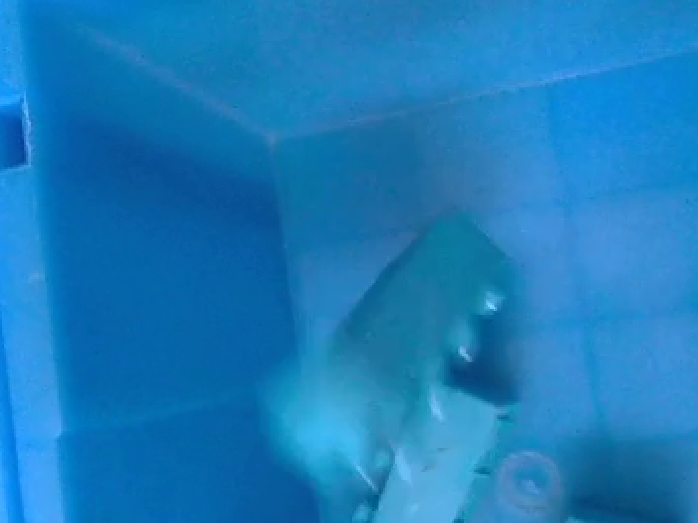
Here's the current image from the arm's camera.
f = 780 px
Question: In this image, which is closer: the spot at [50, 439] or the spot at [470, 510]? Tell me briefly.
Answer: It's the spot at [50, 439].

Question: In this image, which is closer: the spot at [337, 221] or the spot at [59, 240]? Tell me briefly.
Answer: It's the spot at [59, 240].

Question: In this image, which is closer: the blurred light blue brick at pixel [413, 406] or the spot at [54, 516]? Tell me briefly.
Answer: It's the spot at [54, 516].

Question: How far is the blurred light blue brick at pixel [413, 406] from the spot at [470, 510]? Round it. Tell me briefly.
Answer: They're about 4 cm apart.

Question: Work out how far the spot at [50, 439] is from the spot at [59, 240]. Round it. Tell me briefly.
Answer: Estimated: 3 cm.

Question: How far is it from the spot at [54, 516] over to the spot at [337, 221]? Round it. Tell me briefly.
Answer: roughly 12 cm

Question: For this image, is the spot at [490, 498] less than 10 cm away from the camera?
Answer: no

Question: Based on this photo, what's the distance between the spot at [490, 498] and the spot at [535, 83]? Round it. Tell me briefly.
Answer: 11 cm or so.

